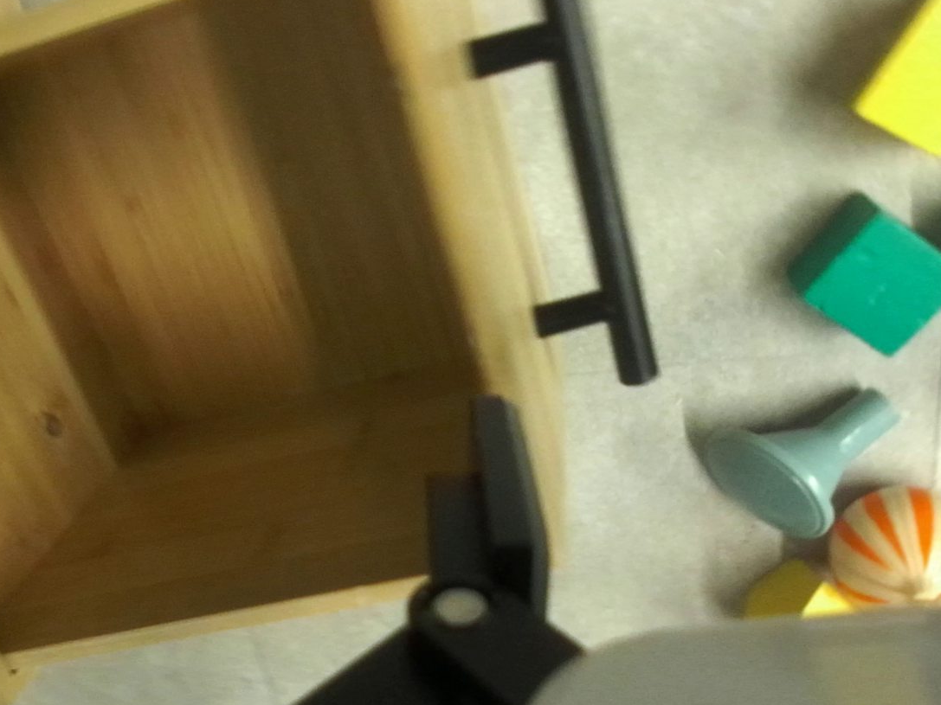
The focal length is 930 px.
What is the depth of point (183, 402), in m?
0.379
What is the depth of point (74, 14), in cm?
18.1
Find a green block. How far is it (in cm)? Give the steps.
Location: (878, 274)
Endpoints: (817, 233), (929, 320)
Apparent size = √((929 − 817)² + (320 − 233)²) = 142 px
True size ≈ 4.7 cm
Depth = focal length × true size / apparent size = 930 × 4.7 / 142 = 30.8 cm
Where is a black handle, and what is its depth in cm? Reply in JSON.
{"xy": [597, 164], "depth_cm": 25.1}
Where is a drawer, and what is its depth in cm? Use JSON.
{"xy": [479, 266], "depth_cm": 20.4}
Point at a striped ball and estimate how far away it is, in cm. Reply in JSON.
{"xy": [909, 542], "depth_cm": 34.0}
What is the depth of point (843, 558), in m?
0.356
